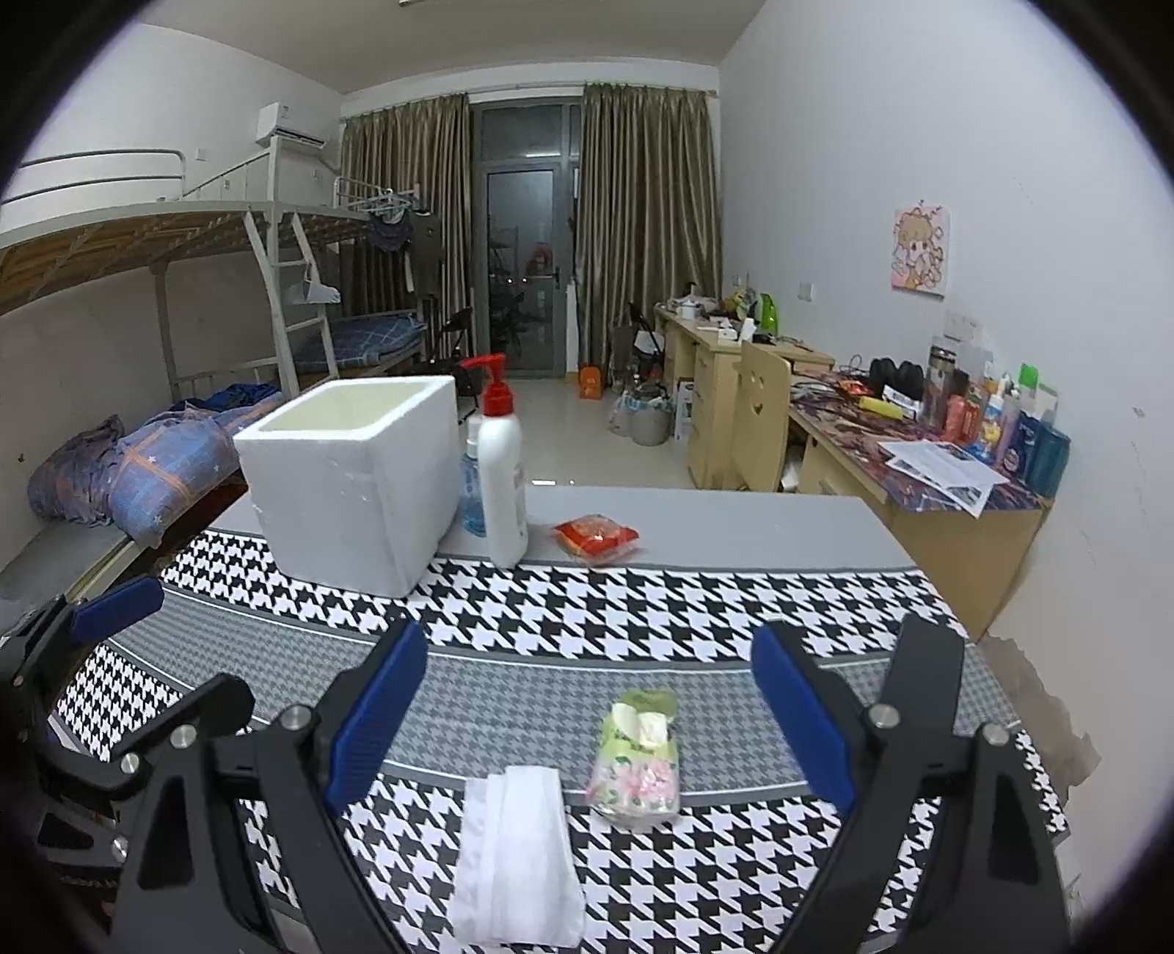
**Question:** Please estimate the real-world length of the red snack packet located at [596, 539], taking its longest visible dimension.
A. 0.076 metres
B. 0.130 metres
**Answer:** A

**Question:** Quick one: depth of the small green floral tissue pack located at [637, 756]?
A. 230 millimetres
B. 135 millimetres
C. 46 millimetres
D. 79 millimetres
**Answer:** A

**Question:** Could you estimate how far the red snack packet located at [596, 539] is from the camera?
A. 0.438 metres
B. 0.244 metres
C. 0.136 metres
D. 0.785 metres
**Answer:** A

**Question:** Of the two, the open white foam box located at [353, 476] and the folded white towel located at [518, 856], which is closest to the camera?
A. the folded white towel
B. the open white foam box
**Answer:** A

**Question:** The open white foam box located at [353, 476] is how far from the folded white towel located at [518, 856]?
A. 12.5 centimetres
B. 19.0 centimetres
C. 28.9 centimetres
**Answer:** C

